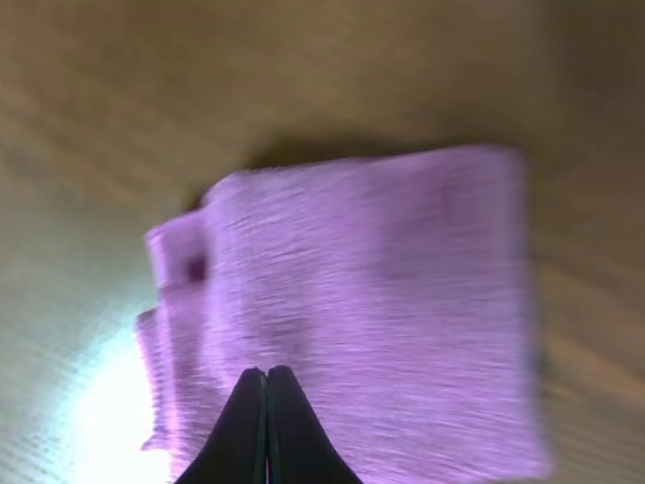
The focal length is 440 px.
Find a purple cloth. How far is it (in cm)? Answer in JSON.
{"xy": [340, 268], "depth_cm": 18.7}
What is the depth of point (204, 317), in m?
0.193
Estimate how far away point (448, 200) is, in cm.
18.8
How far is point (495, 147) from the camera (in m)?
0.186
